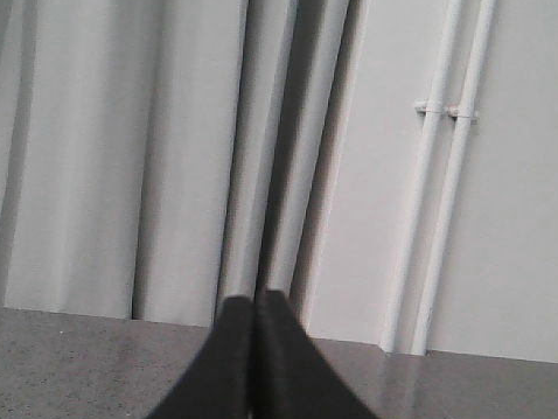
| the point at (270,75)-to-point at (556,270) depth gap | 5.5 inches |
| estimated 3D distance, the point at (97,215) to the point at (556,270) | 26.7 inches |
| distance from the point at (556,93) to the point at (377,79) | 10.8 inches |
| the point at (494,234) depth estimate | 34.0 inches |
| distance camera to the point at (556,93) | 33.5 inches |
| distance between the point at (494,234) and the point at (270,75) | 16.1 inches |
